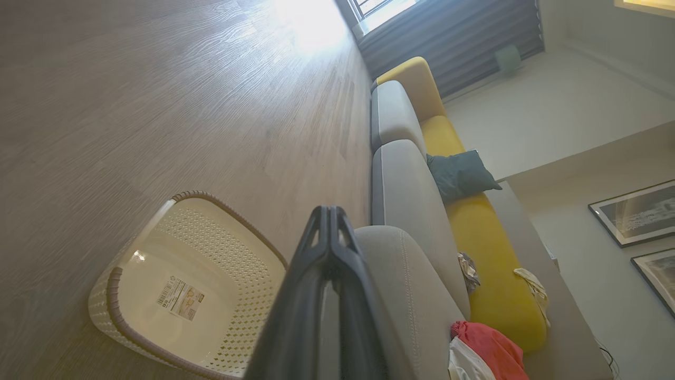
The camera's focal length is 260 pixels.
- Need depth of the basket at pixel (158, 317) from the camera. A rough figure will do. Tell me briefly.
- The basket at pixel (158, 317) sits about 42cm away.
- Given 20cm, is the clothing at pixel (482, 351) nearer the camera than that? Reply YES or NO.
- NO
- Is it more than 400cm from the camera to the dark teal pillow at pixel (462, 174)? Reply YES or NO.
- NO
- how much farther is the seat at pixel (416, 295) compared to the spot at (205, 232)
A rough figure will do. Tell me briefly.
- Just about 11cm.
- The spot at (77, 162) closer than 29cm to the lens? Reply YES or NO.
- NO
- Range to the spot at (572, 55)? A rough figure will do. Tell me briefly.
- The camera is 280cm from the spot at (572, 55).
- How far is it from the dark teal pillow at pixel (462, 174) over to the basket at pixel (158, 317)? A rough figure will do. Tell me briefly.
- Just about 195cm.
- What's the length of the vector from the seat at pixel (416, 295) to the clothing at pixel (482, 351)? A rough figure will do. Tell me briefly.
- I'd say 18cm.
